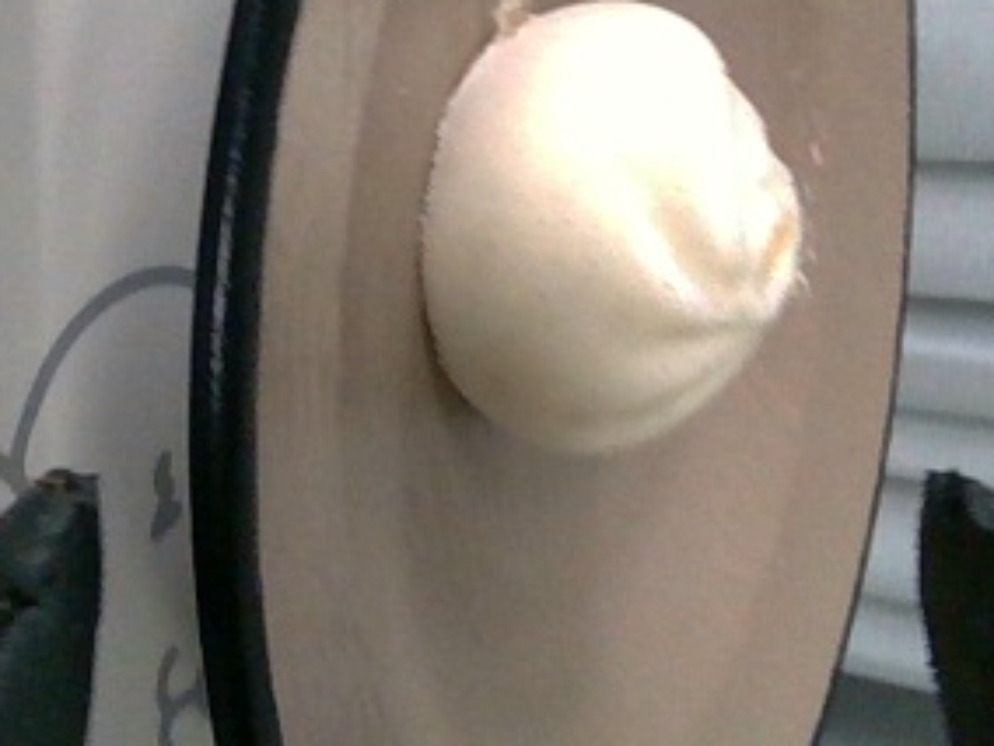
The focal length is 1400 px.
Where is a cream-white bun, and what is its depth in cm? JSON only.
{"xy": [610, 218], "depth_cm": 16.1}
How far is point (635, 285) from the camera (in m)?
0.160
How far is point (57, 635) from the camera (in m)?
0.086
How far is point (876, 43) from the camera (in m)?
0.285
